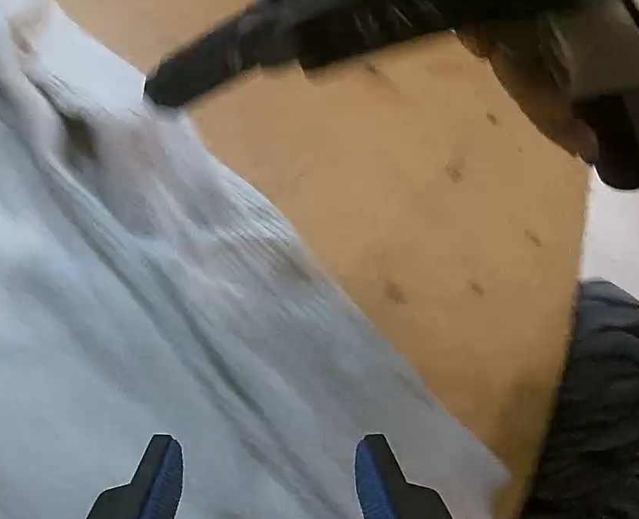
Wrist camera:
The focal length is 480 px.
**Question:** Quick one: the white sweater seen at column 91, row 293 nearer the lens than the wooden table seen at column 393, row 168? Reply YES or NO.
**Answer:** YES

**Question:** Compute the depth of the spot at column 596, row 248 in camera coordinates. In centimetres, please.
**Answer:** 121 centimetres

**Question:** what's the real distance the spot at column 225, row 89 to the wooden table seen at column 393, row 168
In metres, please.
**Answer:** 0.11 metres

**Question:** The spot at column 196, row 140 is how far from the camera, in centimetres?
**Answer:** 23 centimetres

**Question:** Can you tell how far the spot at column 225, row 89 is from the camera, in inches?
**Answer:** 11 inches

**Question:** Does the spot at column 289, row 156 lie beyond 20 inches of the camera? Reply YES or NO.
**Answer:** NO

